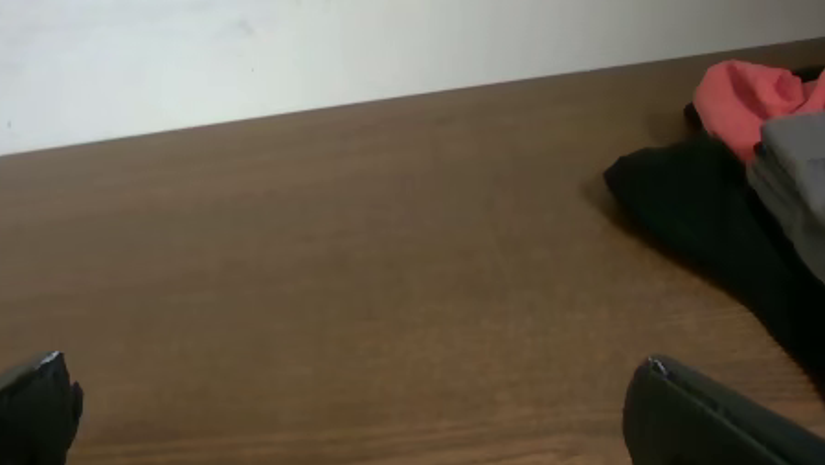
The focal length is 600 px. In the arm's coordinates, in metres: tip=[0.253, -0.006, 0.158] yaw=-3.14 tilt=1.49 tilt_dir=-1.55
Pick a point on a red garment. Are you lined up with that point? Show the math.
Red garment: at (748, 94)
Spot straight below the gripper: below the image
Offset right in the image ~ 0.269 m
Offset up in the image ~ 0.333 m
Image right, in the arm's axes = (cos(yaw), sin(yaw)) = (cos(-3.14), sin(-3.14)) = (-1.000, -0.002)
Image up, in the arm's axes = (-sin(yaw), cos(yaw)) = (0.002, -1.000)
Move = offset right * image right + offset up * image up = 0.269 * (-1.000, -0.002) + 0.333 * (0.002, -1.000) = (-0.268, -0.334) m
Goal = tip + move = (0.253, -0.006) + (-0.268, -0.334) = (-0.015, -0.340) m
Distance to move = sqrt((-0.268)**2 + (-0.334)**2) = 0.428 m
Lined up (within 0.02 m)? 0.428 >= 0.02, so no
